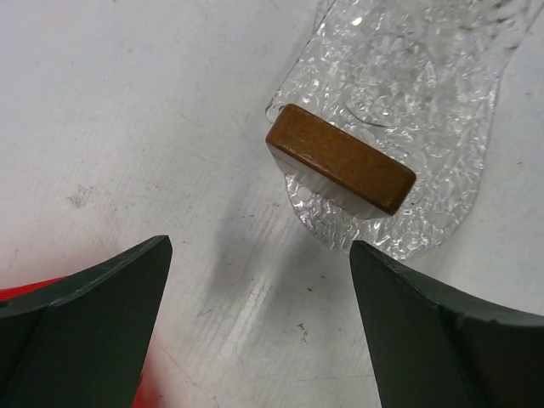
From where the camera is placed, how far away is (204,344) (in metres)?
0.212

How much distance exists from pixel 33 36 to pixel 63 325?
256 mm

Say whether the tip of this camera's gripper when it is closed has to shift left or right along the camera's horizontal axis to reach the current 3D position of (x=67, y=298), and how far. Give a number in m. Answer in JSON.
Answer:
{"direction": "left", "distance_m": 0.044}

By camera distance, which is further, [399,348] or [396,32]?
[396,32]

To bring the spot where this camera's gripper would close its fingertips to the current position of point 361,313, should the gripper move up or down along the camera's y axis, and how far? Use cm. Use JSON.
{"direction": "down", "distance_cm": 2.5}

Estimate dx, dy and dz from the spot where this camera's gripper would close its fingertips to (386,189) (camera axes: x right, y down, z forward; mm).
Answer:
(48, -24, -24)

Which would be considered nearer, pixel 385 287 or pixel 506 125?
pixel 385 287

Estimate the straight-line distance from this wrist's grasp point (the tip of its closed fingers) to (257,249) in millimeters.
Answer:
63

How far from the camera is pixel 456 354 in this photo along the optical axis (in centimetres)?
6.4

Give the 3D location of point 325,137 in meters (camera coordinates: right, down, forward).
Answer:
(0.021, -0.027, 0.129)

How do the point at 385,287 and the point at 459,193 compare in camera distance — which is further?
the point at 459,193

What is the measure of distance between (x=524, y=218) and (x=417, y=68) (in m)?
0.110

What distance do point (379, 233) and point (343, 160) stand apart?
9.1 cm

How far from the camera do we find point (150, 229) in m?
0.221

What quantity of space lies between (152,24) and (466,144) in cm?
22.1

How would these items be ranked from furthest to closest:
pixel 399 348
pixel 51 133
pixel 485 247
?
1. pixel 51 133
2. pixel 485 247
3. pixel 399 348

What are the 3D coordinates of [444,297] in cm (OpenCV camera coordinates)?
(4.3, 2.2, 8.2)

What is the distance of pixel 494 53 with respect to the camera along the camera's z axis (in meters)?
0.200

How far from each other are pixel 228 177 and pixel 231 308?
0.083 metres

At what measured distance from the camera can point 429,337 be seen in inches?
2.95

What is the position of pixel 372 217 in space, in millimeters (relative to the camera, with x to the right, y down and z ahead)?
(49, 4, 159)

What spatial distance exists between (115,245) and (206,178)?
7.7cm

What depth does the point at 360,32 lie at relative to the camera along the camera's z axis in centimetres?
21.0

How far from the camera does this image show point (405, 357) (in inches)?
3.49

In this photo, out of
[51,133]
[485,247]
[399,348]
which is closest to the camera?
[399,348]

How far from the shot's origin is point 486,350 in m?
0.055

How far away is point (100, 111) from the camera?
0.230 metres
